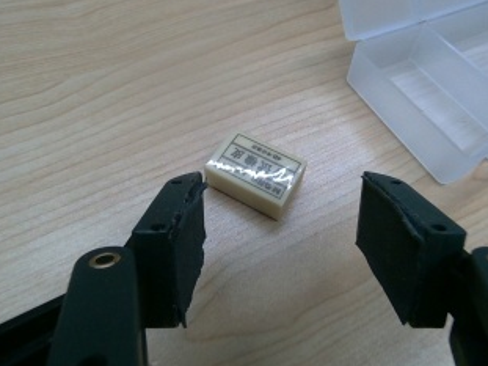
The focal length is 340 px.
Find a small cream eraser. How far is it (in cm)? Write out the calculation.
Pixel: (253, 170)
Edge pixels: (215, 152), (292, 191)
Apparent span = √((292 − 215)² + (191 − 152)²) = 86 px
Actual span ≈ 3.2 cm
Distance = focal length × actual span ÷ apparent span = 340 × 3.2 ÷ 86 = 12.7 cm
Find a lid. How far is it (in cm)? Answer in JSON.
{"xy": [380, 11], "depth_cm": 15.5}
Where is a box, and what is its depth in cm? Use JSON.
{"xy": [465, 73], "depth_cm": 15.4}
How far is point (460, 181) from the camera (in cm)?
14.0
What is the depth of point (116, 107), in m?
0.154
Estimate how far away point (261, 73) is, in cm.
16.9
